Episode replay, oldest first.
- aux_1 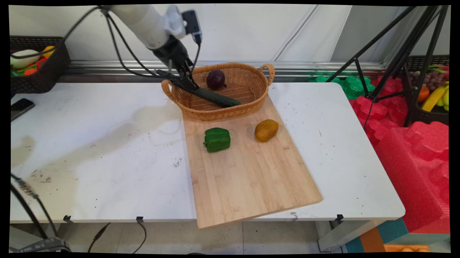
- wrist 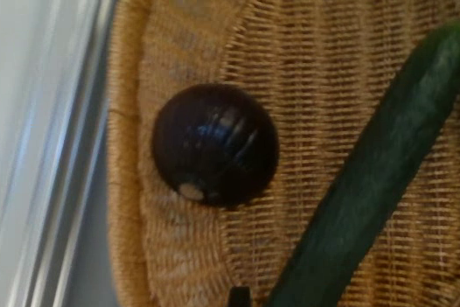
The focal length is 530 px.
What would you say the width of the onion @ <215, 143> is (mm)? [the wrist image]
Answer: 78
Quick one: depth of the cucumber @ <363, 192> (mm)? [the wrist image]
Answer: 293
